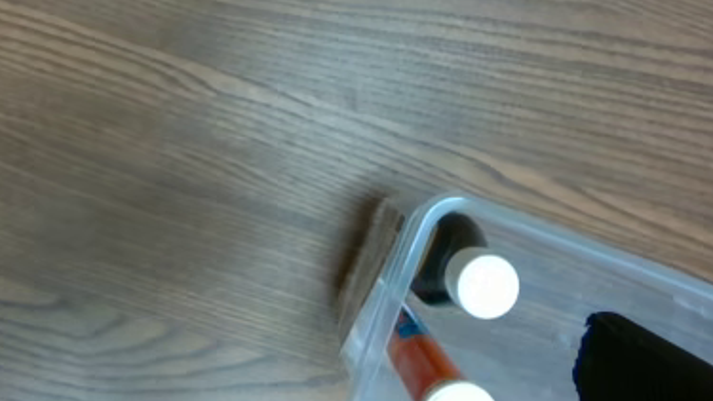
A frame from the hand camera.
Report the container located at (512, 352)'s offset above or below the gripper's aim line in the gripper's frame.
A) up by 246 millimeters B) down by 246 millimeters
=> B
